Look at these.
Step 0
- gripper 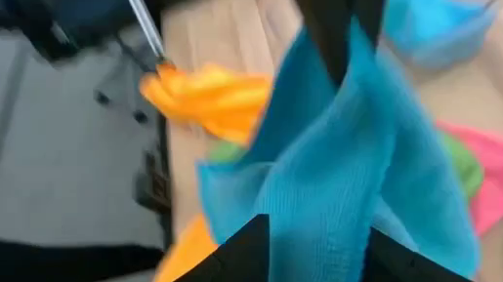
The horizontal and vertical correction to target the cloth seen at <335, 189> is 0.3 inches to the right and 0.7 inches up.
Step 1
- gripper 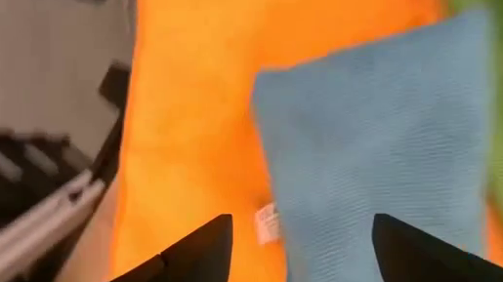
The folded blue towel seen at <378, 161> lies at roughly 5.8 inches from the camera.
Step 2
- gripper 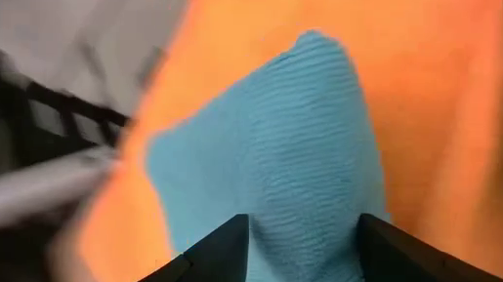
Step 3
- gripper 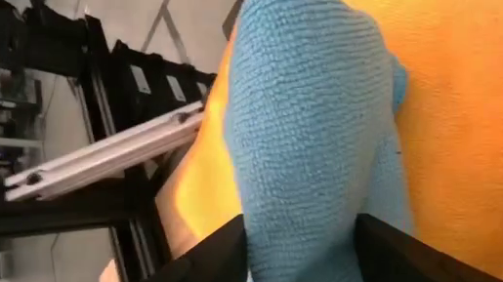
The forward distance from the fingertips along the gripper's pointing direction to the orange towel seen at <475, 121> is 0.6 inches.
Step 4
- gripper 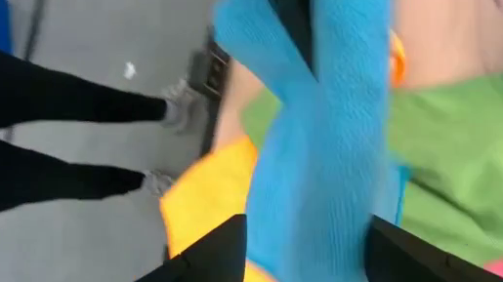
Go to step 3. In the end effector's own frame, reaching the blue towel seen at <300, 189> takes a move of 0.2 inches to the left, 0.8 inches up and 0.5 inches back.
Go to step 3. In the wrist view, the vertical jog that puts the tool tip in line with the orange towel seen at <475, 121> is 1.3 inches up.
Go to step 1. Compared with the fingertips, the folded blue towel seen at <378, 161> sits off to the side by 1.4 inches to the right.
